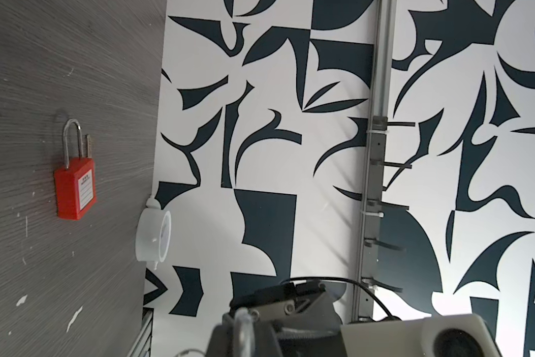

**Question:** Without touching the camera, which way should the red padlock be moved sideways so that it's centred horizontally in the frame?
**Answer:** right

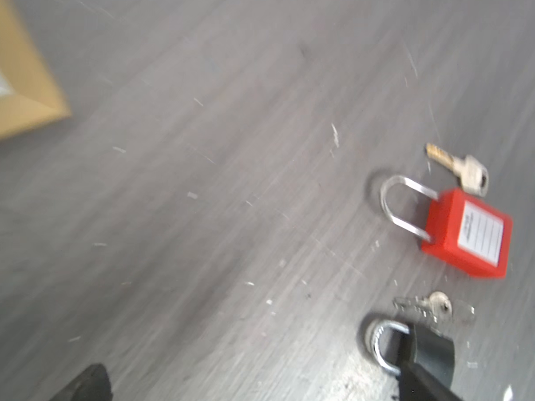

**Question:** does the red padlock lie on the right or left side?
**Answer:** right

